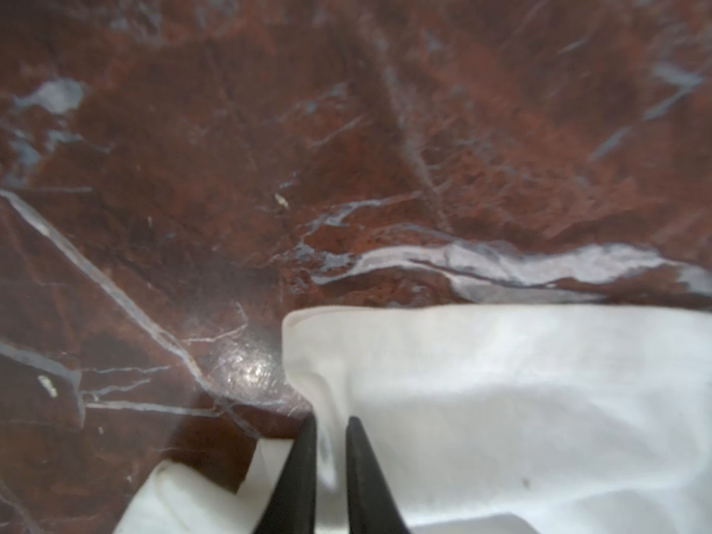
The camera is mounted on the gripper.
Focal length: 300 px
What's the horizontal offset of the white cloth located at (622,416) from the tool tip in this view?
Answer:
Right 9.4 centimeters
